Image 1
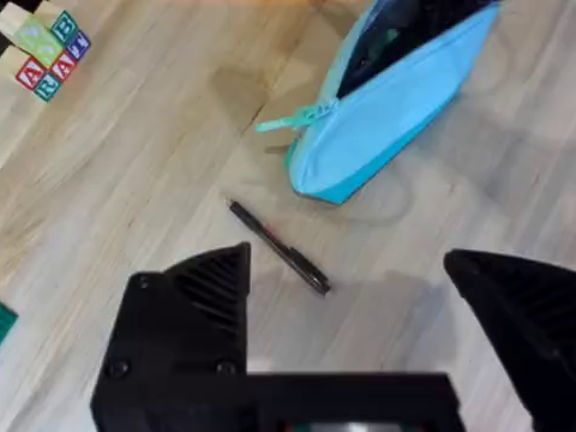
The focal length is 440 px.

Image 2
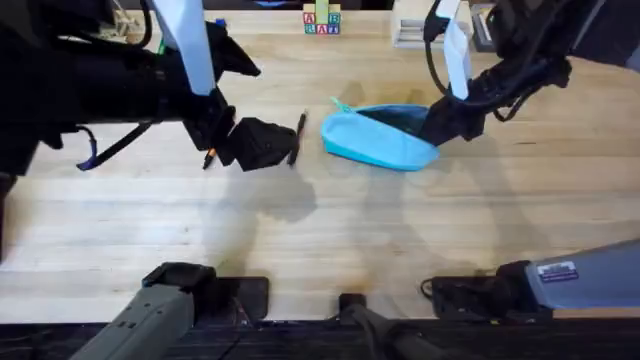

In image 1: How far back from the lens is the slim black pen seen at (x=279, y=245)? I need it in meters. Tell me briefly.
Close to 0.427 m.
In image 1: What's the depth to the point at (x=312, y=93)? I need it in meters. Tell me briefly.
I'd say 0.472 m.
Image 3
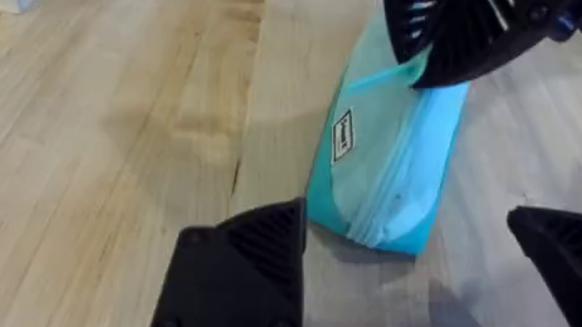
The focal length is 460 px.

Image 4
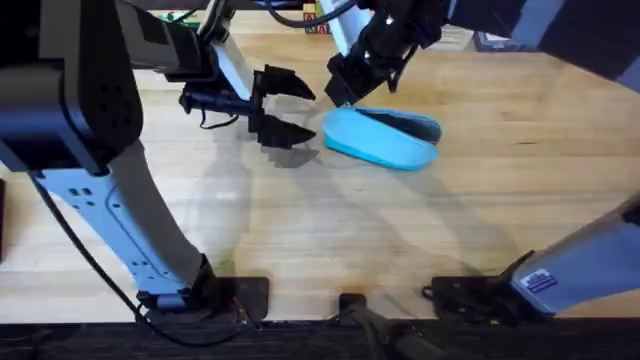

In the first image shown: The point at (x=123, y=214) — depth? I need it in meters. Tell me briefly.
It's roughly 0.450 m from the lens.
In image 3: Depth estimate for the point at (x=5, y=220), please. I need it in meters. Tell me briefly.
Depth: 0.245 m.
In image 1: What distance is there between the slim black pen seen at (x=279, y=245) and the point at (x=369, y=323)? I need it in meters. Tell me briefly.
Roughly 0.110 m.
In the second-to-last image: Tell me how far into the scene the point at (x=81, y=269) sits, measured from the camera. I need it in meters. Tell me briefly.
About 0.234 m from the camera.
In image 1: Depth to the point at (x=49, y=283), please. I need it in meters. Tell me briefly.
The depth is 0.436 m.
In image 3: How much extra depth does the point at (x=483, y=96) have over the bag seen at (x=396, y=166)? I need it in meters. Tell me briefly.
Around 0.183 m, I think.
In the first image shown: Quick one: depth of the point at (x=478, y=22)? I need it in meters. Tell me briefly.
Close to 0.362 m.
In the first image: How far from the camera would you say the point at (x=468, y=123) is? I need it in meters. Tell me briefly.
0.455 m.
